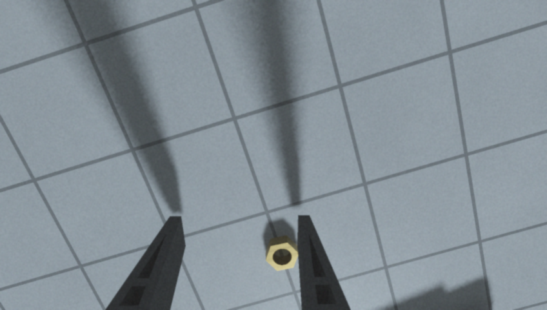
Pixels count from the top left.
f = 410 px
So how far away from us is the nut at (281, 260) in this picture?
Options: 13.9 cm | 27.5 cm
13.9 cm
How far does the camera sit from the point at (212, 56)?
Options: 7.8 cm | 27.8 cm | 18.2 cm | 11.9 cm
11.9 cm
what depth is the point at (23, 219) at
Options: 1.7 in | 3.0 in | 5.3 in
5.3 in
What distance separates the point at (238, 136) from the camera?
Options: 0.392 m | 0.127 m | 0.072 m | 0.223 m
0.127 m
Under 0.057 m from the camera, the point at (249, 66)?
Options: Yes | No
No
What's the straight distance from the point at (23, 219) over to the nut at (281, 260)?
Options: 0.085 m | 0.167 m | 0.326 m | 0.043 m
0.085 m
